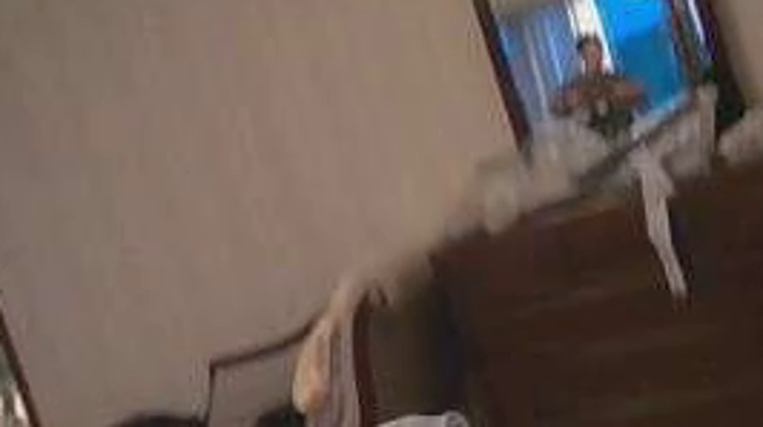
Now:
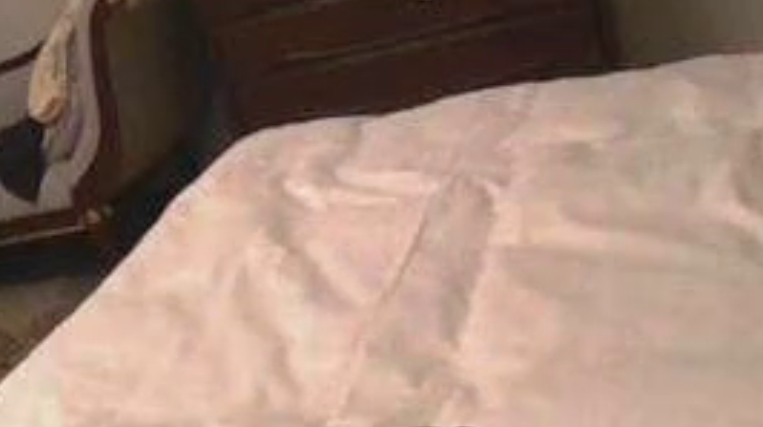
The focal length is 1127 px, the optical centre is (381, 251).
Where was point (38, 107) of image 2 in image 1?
[302, 397]
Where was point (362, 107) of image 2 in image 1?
[620, 411]
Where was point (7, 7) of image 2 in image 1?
[274, 294]
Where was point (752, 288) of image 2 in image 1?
out of view
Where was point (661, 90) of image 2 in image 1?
out of view
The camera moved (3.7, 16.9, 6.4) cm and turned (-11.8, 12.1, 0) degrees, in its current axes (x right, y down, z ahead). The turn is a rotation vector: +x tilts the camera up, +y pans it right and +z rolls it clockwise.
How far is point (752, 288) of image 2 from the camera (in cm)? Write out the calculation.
Match in image 1: out of view, so can't triangulate
Depth ≈ 90.7 cm
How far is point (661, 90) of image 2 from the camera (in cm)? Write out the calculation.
Match in image 1: out of view, so can't triangulate
Depth ≈ 151.4 cm
